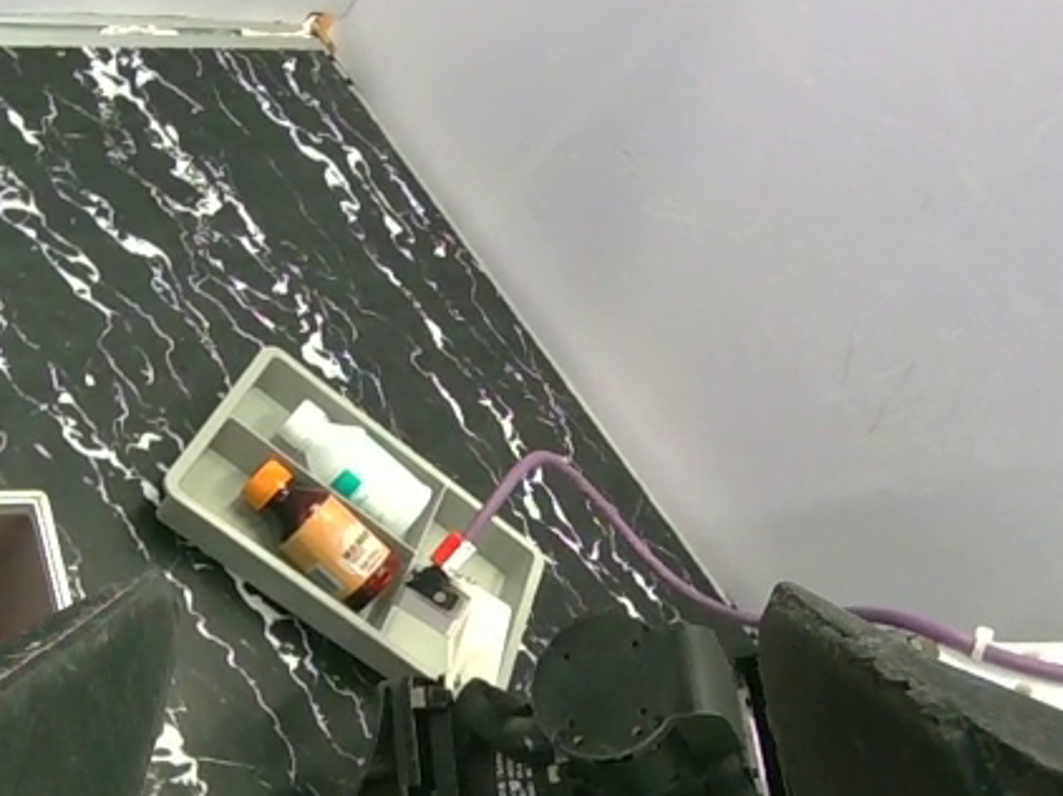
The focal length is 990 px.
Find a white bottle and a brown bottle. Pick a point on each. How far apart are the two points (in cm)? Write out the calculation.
White bottle: at (343, 454), depth ≈ 60.7 cm
Brown bottle: at (331, 545), depth ≈ 56.5 cm
Difference across the image ≈ 5.3 cm
Depth difference = 60.7 − 56.5 = 4.2 cm
Distance = √(difference across the image² + depth difference²) = √(5.3² + 4.2²) = 6.8 cm
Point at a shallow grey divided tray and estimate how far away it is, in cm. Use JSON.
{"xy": [202, 507], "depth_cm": 56.9}
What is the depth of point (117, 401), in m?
0.575
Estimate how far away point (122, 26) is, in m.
0.750
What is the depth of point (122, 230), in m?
0.644
